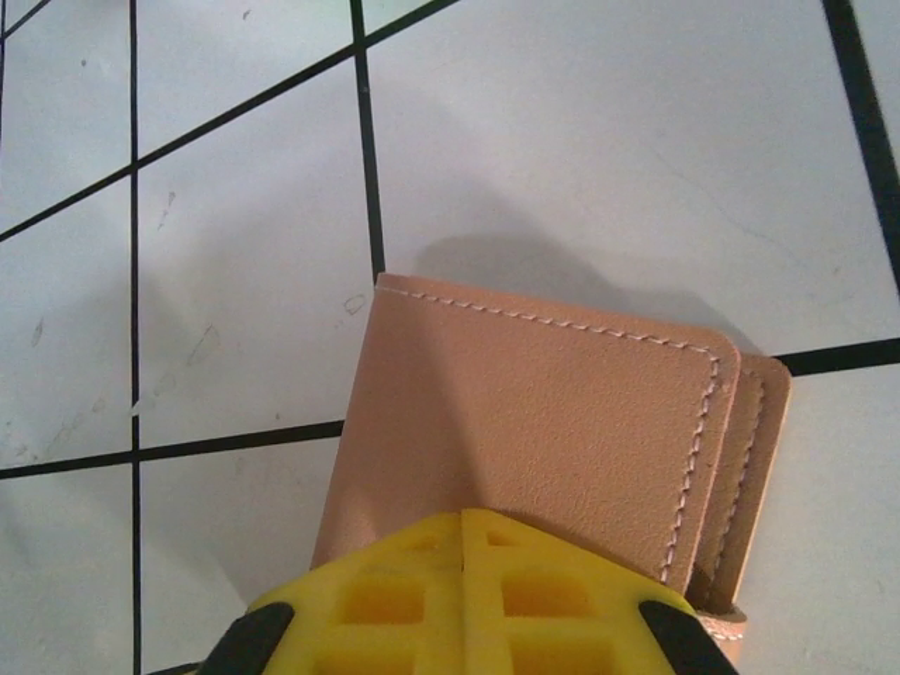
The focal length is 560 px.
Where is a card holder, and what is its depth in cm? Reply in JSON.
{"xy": [616, 432], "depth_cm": 8.5}
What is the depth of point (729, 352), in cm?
8.0
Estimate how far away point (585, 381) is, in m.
0.087
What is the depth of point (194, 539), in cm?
15.9
